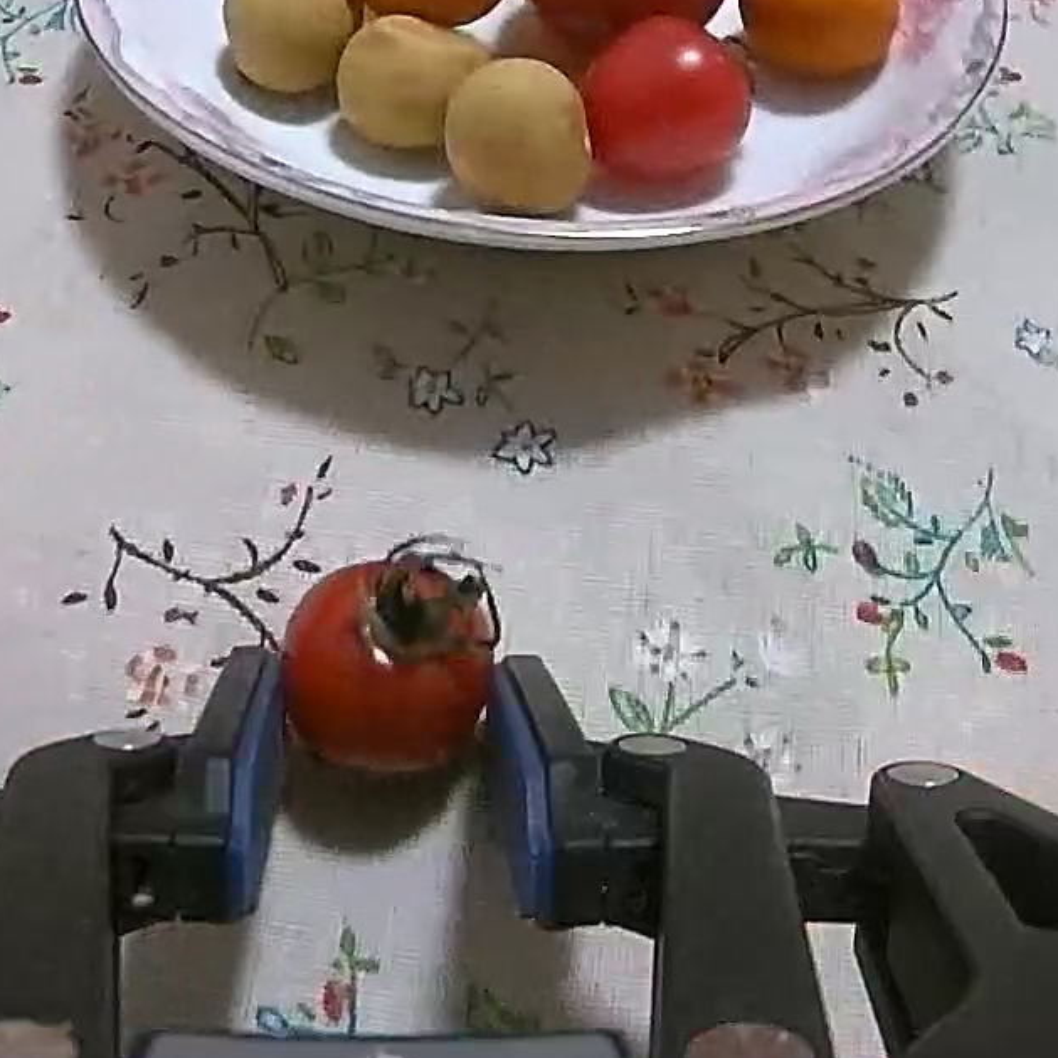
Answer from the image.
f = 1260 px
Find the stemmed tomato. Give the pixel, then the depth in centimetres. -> [389, 660], 14.1 cm
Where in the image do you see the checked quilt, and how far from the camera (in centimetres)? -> This photo doesn't show any checked quilt.
